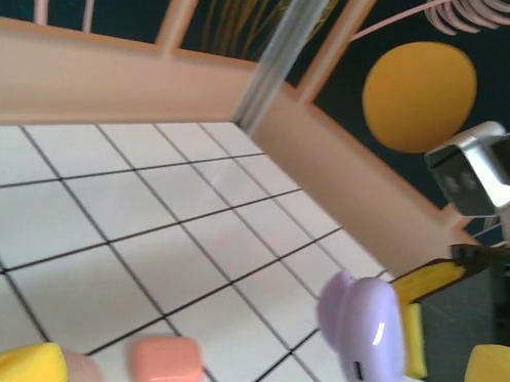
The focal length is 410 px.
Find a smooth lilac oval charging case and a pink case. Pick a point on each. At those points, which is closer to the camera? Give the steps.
Smooth lilac oval charging case: at (359, 321), depth ~ 15.2 cm
Pink case: at (164, 362), depth ~ 32.7 cm
Compare the depths: 15.2 < 32.7
Closer: smooth lilac oval charging case
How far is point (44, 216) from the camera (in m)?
0.40
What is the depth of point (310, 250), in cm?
59.5
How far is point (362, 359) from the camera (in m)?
0.15
